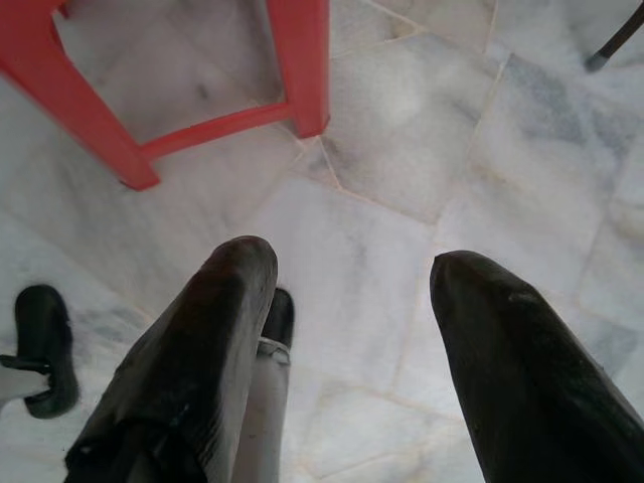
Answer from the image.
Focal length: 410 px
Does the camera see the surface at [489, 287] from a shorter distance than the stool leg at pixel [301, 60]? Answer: Yes
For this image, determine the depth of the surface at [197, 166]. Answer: About 24.7 in
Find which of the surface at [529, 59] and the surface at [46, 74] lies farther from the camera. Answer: The surface at [529, 59]
